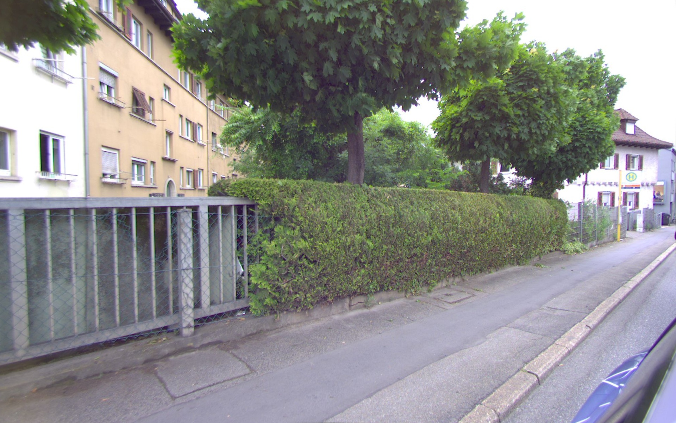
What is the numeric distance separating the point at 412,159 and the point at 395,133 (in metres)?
1.57

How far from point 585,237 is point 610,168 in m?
18.5

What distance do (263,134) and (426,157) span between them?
6209 mm

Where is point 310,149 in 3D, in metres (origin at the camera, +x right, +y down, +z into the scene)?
(-0.87, -2.11, 13.26)

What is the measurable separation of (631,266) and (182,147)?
20921mm

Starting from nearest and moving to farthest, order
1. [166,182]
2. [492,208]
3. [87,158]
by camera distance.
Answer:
[492,208], [87,158], [166,182]

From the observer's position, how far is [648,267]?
8.90 m

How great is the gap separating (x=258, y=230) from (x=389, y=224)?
189 centimetres

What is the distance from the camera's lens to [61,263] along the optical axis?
8.85 feet

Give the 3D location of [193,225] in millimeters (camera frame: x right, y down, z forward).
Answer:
(-1346, 167, 3358)

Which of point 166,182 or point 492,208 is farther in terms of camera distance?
point 166,182

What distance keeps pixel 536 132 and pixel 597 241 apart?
390 inches

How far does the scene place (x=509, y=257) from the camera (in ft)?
25.6

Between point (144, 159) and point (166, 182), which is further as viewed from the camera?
point (166, 182)

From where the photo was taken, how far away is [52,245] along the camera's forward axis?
262cm

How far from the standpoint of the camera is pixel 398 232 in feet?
16.0

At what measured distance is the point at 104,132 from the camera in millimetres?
12995

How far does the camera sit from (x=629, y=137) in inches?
1035

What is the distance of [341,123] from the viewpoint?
186 inches

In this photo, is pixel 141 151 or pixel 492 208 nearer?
pixel 492 208

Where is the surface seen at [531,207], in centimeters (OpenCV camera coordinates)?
(471, 0, 834)

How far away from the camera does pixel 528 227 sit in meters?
8.20

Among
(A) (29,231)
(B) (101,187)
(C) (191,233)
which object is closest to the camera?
(A) (29,231)
